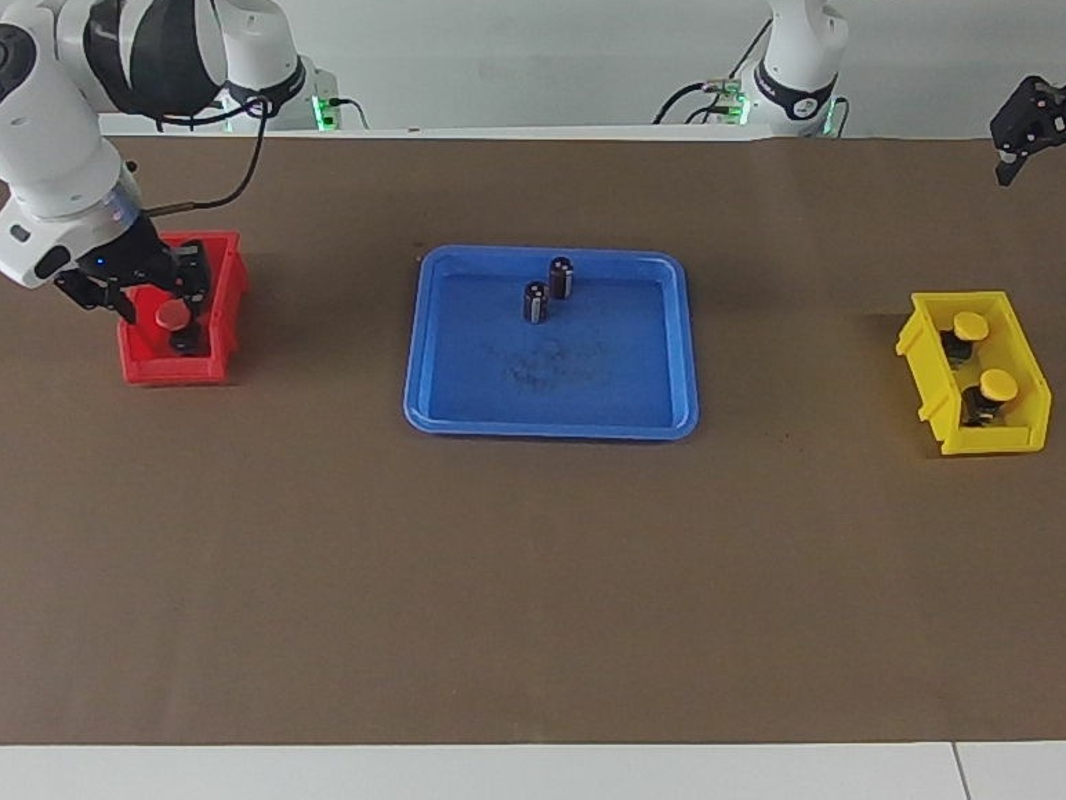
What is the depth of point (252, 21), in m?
1.20
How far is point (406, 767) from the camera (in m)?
0.77
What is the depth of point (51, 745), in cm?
77.5
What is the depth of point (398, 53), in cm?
187.9
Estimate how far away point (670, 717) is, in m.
0.79
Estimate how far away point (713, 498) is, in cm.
92.6
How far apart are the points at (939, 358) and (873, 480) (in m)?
0.16
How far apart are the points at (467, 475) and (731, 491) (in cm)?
29.0
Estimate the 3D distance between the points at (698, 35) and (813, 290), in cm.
96.7
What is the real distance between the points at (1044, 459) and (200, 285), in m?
0.94
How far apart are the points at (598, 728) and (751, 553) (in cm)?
24.0
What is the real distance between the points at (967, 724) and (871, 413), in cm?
32.8
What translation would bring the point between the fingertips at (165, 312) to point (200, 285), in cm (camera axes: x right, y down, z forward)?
5.8, -2.8, -5.2
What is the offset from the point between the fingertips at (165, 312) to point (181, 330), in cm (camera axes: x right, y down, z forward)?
-1.8, 2.2, 8.8
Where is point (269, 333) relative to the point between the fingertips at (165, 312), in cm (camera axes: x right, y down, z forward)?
6.9, 2.7, 13.8
